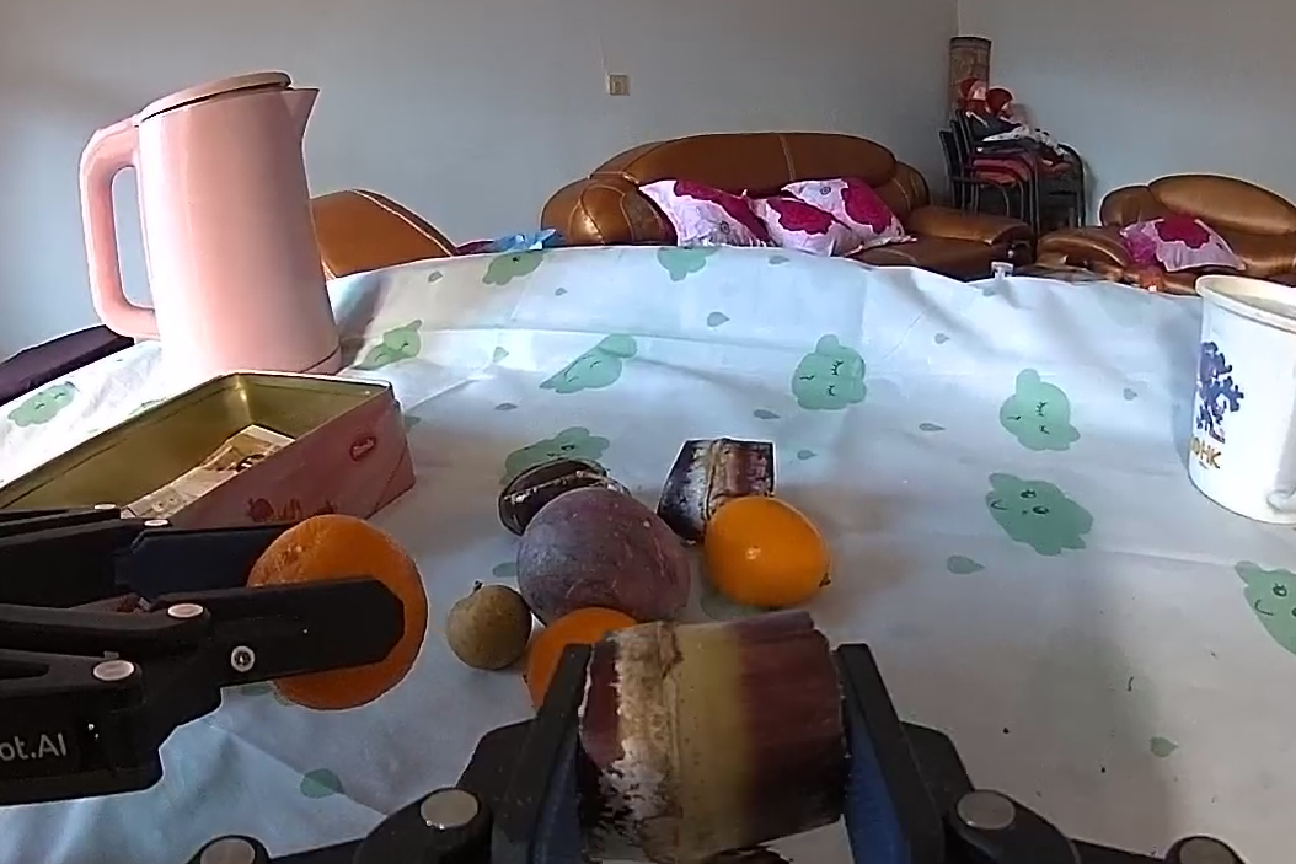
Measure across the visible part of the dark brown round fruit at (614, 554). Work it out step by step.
Physical size ≈ 4.9 cm
Opposite edges: (517, 556), (685, 553)
Size in the image = sqrt((685 - 517)^2 + (556 - 553)^2) = 168 px
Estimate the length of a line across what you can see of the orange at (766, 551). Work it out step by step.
Physical size ≈ 4.0 cm
Opposite edges: (703, 551), (826, 551)
Size in the image = 826 - 703 = 123 px
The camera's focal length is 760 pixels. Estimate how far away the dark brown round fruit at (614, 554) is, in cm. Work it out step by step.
Distance = focal length * physical size / size in the image = 760 * 4.9 / 168 = 22.2 cm
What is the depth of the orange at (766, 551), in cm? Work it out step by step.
Distance = focal length * physical size / size in the image = 760 * 4.0 / 123 = 24.7 cm
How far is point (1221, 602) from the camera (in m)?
0.229
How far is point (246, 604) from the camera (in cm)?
12.1
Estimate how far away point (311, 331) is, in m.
0.482
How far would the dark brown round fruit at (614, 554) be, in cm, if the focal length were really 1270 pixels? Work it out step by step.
Distance = focal length * physical size / size in the image = 1270 * 4.9 / 168 = 37.0 cm
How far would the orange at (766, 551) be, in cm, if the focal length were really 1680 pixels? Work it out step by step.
Distance = focal length * physical size / size in the image = 1680 * 4.0 / 123 = 54.6 cm
